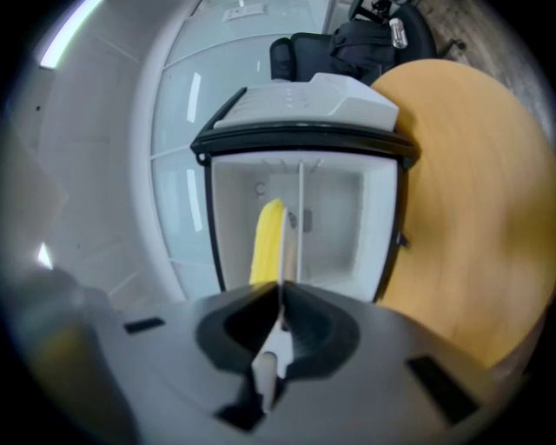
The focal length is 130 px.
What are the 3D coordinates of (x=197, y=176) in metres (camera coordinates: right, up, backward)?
(-0.637, 0.334, -0.895)

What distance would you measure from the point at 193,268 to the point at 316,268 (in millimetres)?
1276

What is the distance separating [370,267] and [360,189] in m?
0.235

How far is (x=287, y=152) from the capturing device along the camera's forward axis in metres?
0.233

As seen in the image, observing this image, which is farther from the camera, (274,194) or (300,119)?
(274,194)

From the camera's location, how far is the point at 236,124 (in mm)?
197

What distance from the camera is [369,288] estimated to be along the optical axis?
301mm

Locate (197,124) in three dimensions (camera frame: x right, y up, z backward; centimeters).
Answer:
(-63.0, 73.2, -77.8)

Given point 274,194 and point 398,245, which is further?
point 274,194

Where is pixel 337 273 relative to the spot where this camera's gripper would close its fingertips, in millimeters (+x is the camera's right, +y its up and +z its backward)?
(213, -138, -320)

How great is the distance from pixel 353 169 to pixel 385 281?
0.316m

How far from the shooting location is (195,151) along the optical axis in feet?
0.693

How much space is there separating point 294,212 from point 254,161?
0.239 meters

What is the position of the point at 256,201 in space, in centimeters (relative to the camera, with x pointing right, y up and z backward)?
(-8.2, 6.7, -46.0)

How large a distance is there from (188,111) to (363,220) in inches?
54.15

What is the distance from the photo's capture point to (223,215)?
299 mm

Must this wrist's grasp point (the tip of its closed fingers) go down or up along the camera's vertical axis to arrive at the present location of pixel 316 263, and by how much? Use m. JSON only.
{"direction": "down", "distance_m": 0.119}

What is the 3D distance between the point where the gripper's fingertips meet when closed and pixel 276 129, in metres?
0.215

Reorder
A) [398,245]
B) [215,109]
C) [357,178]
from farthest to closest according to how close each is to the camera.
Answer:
1. [215,109]
2. [357,178]
3. [398,245]

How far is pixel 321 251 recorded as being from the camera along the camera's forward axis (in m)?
0.478

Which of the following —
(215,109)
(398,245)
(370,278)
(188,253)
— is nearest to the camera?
(398,245)

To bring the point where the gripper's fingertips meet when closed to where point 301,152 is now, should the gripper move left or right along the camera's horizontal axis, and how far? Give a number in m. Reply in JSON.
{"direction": "right", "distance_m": 0.047}

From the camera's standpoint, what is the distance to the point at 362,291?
31.9 cm

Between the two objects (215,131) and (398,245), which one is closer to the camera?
(215,131)

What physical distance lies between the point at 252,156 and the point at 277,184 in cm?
20.2

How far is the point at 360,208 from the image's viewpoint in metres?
0.379

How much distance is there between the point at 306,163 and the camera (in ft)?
0.921
